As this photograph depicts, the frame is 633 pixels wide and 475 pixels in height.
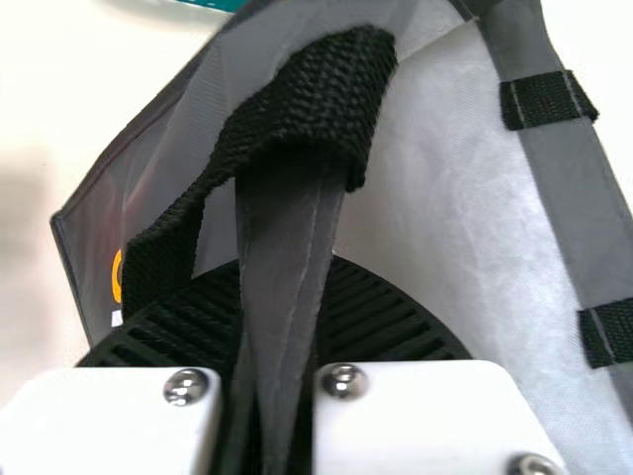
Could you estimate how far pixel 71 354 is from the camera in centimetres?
37.1

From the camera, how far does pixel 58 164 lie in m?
0.412

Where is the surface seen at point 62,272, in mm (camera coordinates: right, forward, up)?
(-255, 386, -36)

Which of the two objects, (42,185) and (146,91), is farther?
(146,91)

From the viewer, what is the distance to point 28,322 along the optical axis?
1.190 feet

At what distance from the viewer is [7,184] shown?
15.23 inches

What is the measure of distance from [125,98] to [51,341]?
11.13 inches

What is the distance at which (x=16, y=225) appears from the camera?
38.0cm

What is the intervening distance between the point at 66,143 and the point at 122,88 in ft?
0.315

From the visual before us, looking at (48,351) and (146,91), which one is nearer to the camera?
(48,351)

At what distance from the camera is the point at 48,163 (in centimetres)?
40.8

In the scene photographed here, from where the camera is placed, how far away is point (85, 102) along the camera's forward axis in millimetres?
441

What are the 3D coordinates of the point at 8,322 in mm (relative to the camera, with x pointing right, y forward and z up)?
(-286, 356, -79)

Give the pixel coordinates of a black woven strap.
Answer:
(297, 104)

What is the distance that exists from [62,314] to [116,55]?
311mm

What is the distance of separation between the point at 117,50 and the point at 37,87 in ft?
0.336

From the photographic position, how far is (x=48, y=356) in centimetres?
36.3
